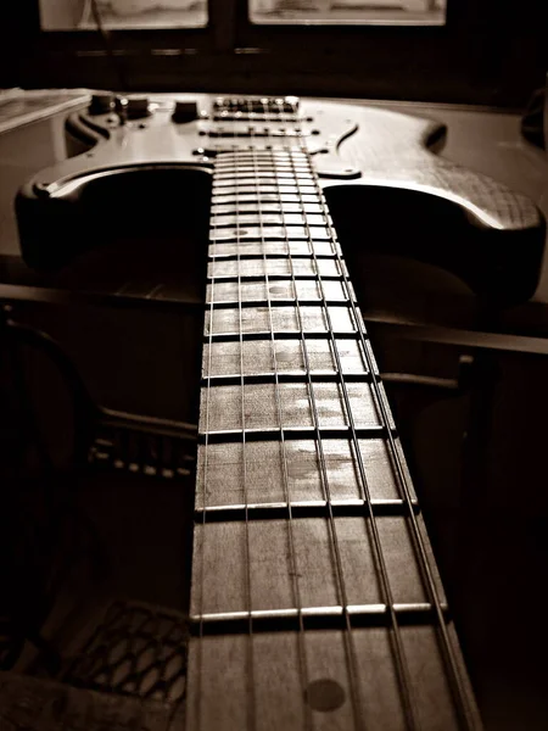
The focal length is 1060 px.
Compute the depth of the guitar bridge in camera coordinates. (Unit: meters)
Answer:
0.926
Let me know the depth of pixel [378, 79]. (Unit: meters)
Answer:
1.178
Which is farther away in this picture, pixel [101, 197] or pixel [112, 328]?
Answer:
pixel [112, 328]
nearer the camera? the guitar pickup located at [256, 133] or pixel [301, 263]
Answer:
pixel [301, 263]
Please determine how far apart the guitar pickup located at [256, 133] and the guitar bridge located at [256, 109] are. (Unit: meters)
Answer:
0.088
